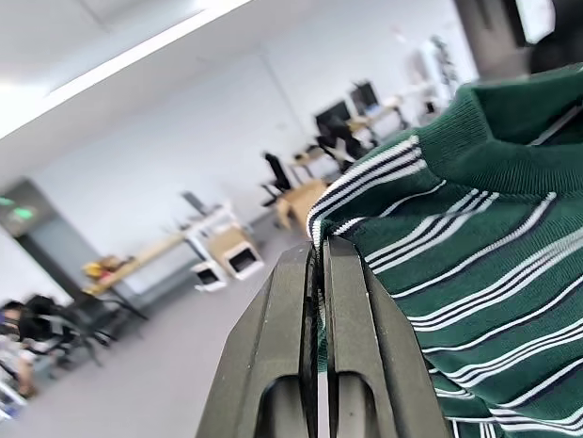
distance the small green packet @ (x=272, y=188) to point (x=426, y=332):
Not visible
